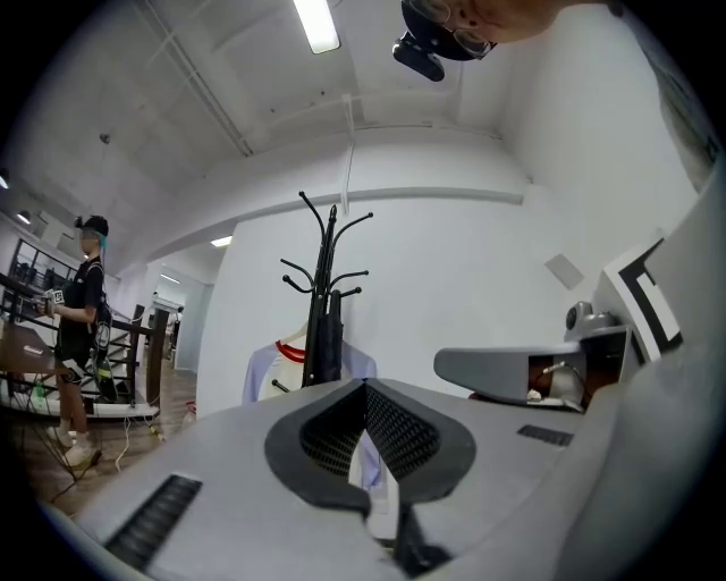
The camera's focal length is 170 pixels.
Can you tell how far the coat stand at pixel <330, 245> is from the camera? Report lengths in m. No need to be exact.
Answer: ~0.64 m
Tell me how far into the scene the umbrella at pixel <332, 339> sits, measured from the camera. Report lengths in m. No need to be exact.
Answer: ~0.50 m
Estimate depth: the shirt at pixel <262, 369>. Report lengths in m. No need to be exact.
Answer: ~0.51 m
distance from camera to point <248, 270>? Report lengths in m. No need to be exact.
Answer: ~1.12 m
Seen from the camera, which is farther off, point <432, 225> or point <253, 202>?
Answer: point <253, 202>
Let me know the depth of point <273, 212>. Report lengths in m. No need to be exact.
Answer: ~1.31 m
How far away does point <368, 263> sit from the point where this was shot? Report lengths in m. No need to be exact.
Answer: ~0.97 m
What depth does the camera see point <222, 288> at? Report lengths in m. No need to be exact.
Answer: ~1.12 m
